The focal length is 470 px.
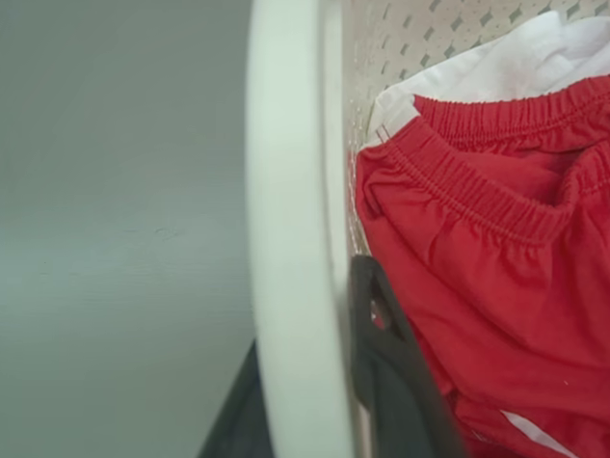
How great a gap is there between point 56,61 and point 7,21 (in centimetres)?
5.5

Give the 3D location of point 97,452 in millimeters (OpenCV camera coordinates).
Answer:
(-148, 161, 332)

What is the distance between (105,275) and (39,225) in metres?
0.07

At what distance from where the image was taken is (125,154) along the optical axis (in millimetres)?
394

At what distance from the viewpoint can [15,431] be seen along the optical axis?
0.35 metres

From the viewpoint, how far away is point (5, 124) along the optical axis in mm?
397

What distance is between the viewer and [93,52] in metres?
0.40

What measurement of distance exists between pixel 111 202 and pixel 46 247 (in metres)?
0.06

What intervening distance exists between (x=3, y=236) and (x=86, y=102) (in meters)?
0.13

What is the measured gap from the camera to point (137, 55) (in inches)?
15.77

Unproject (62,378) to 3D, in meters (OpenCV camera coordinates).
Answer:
(-0.187, 0.116, 0.364)

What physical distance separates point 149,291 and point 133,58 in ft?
0.64

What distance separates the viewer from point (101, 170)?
393 millimetres

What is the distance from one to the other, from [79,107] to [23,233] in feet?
0.37

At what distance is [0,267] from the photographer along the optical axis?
0.39 m

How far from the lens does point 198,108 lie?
0.40 metres

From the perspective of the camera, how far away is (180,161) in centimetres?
38.9

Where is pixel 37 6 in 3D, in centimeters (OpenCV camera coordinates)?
(-22.2, -18.5, 40.4)
